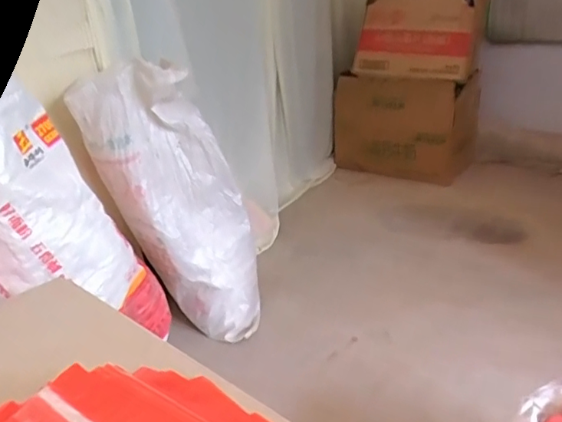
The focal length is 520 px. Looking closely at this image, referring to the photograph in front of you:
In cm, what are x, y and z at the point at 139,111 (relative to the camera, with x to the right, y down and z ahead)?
(-29.7, -20.9, 109.7)

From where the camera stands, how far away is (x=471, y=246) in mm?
1695

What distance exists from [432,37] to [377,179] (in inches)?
22.92

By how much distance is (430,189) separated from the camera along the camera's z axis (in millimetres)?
2054

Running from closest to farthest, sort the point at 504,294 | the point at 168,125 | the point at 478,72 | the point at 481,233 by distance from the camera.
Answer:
the point at 168,125 < the point at 504,294 < the point at 481,233 < the point at 478,72

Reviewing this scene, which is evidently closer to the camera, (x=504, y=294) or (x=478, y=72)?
(x=504, y=294)

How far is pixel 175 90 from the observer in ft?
3.563

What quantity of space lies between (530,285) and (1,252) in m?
1.347

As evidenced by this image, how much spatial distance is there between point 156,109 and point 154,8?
466 millimetres

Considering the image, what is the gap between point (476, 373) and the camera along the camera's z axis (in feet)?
3.935

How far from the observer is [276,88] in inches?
79.11

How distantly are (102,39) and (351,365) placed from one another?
3.197 ft

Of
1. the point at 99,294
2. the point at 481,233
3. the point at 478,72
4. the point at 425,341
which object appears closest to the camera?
the point at 99,294

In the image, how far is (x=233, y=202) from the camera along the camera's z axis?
1.286 m

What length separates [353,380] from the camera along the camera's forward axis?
115.6cm

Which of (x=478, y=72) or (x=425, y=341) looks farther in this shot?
(x=478, y=72)

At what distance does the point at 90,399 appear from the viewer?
48.2 centimetres

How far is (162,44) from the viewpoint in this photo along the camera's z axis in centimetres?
149.4

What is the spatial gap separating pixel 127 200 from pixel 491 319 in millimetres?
950

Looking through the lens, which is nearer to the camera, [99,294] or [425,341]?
[99,294]

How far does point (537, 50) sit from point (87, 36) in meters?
2.015

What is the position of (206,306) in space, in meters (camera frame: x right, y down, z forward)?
(-0.184, 0.236, 1.287)

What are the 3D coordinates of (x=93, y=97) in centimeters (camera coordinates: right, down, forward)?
(-38.6, -23.3, 107.6)
